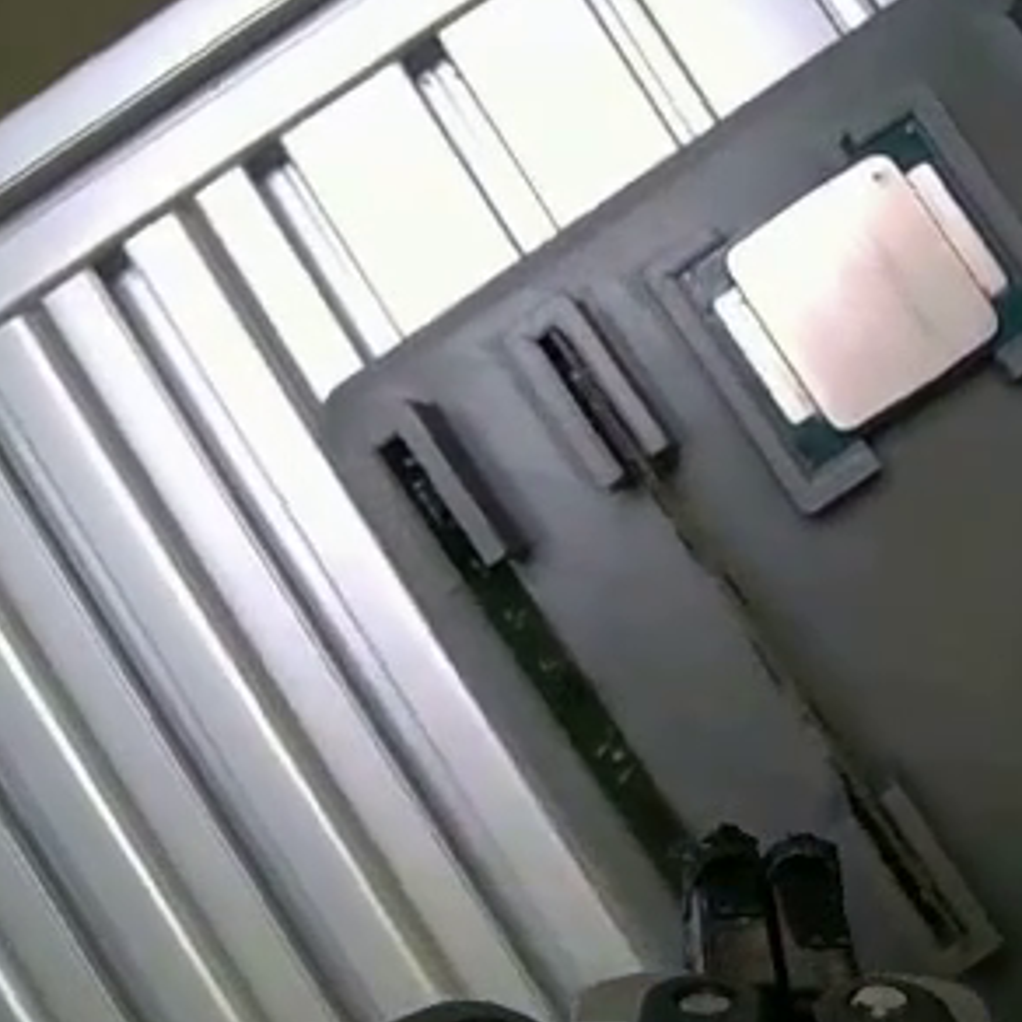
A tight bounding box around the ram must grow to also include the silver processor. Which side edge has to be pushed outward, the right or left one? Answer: right
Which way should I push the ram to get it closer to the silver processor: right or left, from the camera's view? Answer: right
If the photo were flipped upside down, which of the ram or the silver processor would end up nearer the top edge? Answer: the ram
